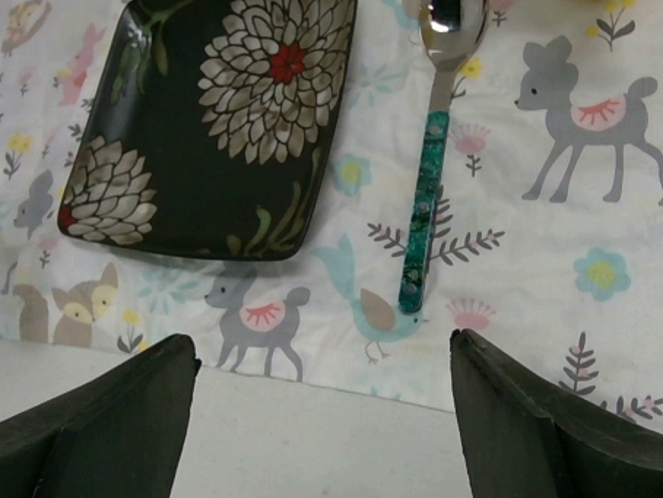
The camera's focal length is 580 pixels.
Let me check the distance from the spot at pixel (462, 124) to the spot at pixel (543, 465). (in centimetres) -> 27.3
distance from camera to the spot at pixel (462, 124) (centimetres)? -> 32.9
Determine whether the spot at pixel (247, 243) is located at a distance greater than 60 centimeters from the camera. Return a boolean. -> False
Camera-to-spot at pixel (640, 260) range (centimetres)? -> 27.3
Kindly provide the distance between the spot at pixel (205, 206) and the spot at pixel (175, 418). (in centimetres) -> 25.5
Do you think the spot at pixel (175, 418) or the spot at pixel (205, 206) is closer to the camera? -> spot at pixel (175, 418)
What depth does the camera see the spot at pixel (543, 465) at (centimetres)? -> 7.9
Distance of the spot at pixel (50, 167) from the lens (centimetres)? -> 44.9
